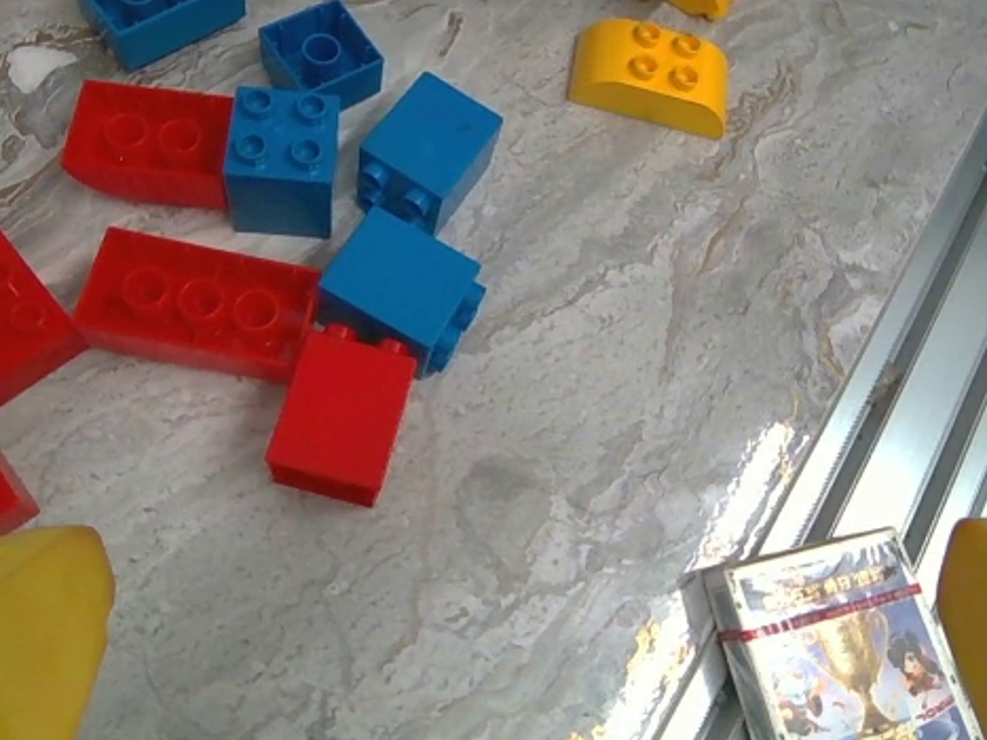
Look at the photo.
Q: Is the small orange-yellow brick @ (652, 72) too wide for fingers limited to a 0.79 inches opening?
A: Yes
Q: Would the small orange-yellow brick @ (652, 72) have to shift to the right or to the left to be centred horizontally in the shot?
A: Left
